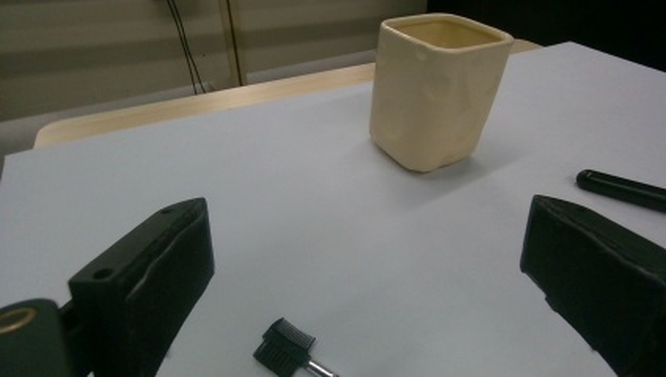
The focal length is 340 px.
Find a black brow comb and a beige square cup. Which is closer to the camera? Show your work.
Black brow comb: at (283, 351), depth ≈ 17.6 cm
Beige square cup: at (442, 52), depth ≈ 22.3 cm
Compare the depths: 17.6 < 22.3
Closer: black brow comb
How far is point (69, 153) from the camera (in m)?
0.306
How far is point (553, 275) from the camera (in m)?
0.078
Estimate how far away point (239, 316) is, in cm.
19.4
